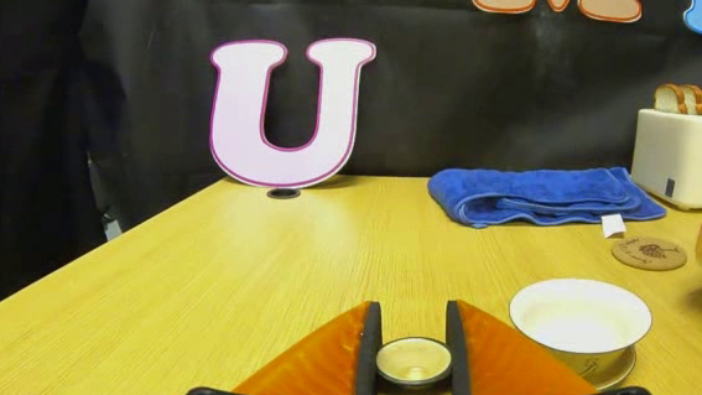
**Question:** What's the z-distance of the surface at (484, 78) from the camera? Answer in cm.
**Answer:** 62.7 cm.

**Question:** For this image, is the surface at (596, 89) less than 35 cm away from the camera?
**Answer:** Nope.

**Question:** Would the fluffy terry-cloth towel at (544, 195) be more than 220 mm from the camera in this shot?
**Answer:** Yep.

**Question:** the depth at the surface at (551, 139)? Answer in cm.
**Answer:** 65.5 cm.

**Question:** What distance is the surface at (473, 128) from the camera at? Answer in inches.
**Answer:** 26.3 in.

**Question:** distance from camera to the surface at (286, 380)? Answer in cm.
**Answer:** 10.1 cm.

